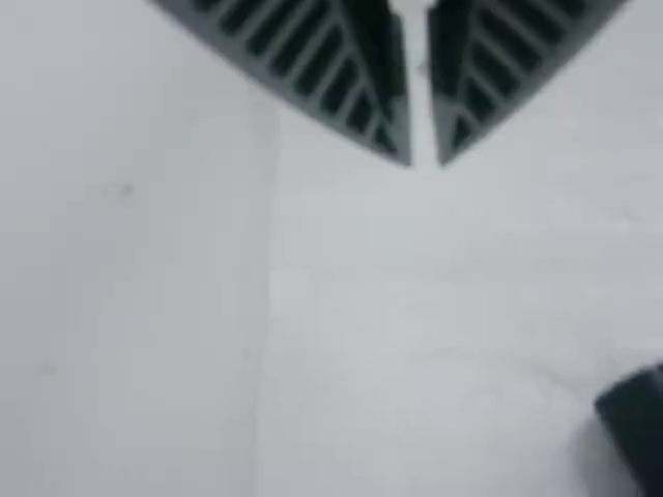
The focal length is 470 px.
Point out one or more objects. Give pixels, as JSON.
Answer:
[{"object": "black sleeve", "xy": [634, 429]}]

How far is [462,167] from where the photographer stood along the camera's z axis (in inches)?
7.97

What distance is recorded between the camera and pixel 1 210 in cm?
21.2

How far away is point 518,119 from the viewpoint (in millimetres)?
195
